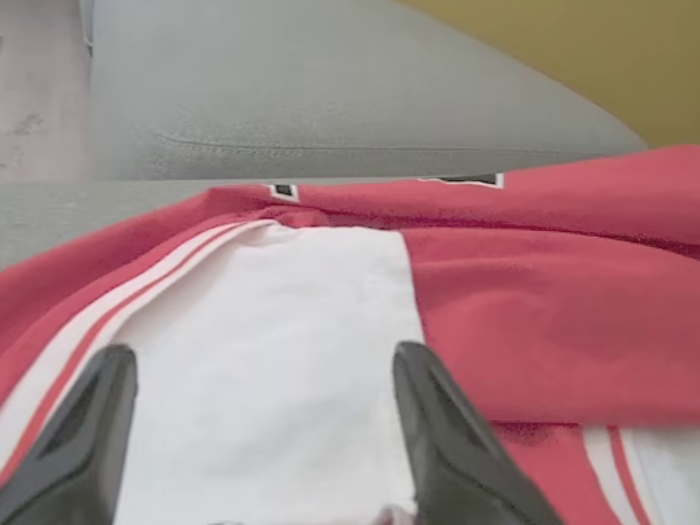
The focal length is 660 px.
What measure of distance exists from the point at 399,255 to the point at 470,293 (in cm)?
2.7

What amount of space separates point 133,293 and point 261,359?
0.05 m

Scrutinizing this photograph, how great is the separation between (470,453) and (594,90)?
88.8 centimetres

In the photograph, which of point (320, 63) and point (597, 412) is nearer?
point (597, 412)

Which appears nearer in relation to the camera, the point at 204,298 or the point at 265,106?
the point at 204,298

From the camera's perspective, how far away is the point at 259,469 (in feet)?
0.53

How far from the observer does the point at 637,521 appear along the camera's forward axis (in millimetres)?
180

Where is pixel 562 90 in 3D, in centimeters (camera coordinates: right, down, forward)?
(23.6, -19.3, 79.2)

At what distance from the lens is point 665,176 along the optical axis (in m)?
0.29

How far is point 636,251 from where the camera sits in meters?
0.25

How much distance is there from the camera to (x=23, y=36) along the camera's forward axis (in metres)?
2.03

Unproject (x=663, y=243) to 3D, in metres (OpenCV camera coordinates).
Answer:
(0.124, -0.007, 0.280)

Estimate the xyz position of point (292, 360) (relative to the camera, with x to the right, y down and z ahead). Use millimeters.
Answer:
(-17, 28, 188)

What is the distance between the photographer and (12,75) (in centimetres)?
167.3

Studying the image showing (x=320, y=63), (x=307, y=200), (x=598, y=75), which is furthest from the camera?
(x=598, y=75)

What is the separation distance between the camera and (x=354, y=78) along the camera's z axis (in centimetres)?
66.0

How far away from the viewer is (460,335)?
0.21 meters

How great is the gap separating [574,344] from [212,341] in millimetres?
115

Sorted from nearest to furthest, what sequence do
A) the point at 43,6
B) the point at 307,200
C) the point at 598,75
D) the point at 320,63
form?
the point at 307,200, the point at 320,63, the point at 598,75, the point at 43,6

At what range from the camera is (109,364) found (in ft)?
0.31

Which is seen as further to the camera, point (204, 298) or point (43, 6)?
point (43, 6)

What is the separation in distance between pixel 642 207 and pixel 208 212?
16.9 centimetres

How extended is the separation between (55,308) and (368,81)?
1.706 ft
